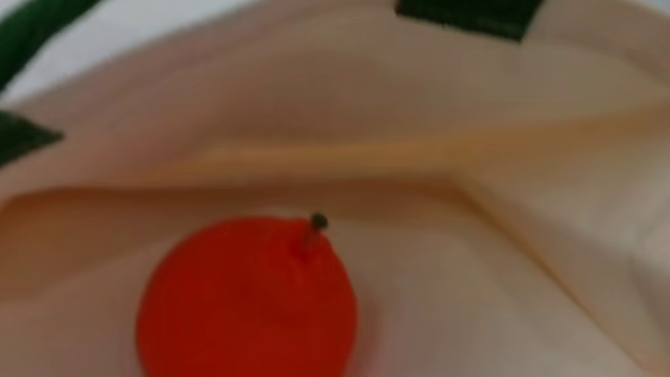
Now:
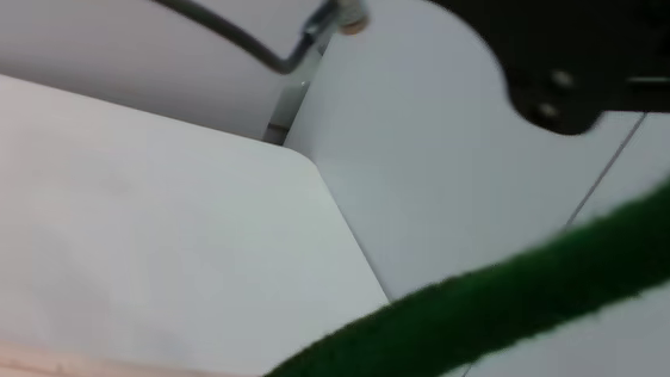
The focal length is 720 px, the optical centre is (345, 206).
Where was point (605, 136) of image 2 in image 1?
out of view
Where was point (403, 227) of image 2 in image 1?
out of view
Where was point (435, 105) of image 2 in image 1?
out of view
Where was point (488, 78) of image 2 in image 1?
out of view
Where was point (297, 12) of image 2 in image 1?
out of view
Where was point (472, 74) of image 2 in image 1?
out of view
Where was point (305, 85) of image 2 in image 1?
out of view
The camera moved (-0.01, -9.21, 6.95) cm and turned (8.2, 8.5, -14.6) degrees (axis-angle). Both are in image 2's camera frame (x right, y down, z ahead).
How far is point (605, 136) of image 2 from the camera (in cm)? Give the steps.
Match in image 1: out of view, so can't triangulate
Estimated depth ~ 41.2 cm
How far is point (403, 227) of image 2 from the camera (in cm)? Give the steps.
Match in image 1: out of view, so can't triangulate
Estimated depth ~ 56.5 cm
